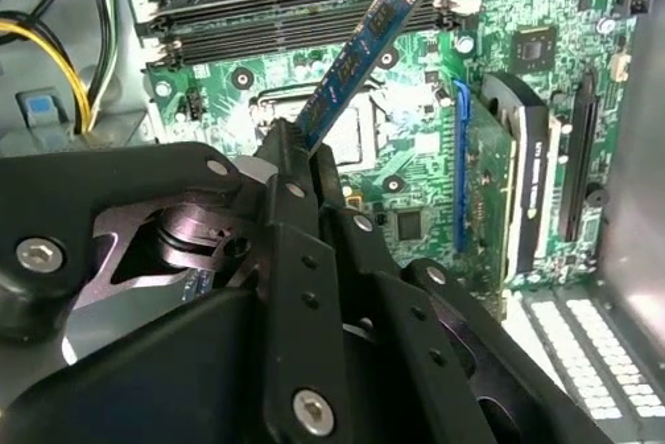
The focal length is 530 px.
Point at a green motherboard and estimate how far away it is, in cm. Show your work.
Position in the image: (246, 16)
Endpoints: (137, 26), (616, 123)
Apparent size = √((616 − 137)² + (123 − 26)²) = 489 px
Physical size ≈ 25.4 cm
Depth = focal length × physical size ÷ apparent size = 530 × 25.4 ÷ 489 = 27.5 cm
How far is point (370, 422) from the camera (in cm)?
7.7
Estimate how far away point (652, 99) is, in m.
0.251
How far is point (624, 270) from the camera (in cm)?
29.7
